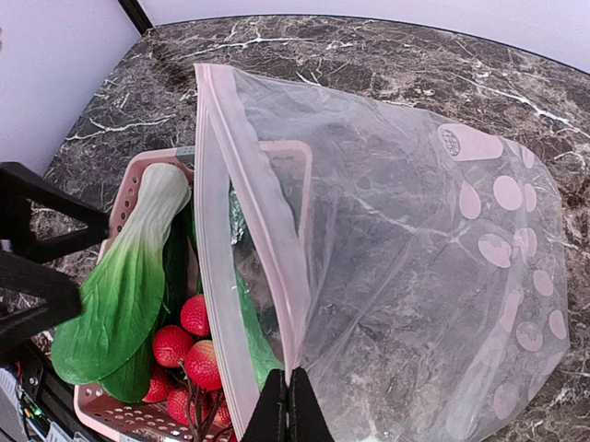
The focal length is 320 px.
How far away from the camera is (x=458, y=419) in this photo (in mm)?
223

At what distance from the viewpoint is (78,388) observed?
0.231 m

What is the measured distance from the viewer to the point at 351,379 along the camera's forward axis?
25.6 centimetres

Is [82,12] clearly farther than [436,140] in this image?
Yes

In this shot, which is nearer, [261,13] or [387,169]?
[387,169]

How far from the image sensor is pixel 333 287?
0.929 feet

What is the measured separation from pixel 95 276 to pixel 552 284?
1.479 ft

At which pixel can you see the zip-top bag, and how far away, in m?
(406, 230), 0.312 m

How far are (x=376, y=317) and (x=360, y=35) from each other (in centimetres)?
43.1

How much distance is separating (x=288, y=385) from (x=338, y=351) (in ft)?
0.630

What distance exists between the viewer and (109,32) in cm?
59.1

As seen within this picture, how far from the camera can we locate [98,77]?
0.610 meters

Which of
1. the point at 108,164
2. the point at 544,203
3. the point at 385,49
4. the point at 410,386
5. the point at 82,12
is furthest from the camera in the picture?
the point at 82,12

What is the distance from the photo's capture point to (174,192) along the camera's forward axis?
30.6 cm

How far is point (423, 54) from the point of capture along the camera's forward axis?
1.326 ft

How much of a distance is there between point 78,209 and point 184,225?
0.608ft

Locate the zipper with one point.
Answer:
(253, 212)

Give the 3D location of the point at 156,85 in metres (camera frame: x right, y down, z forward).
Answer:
(-0.241, -0.252, 0.513)

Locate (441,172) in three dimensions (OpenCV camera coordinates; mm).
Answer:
(176, -56, 329)
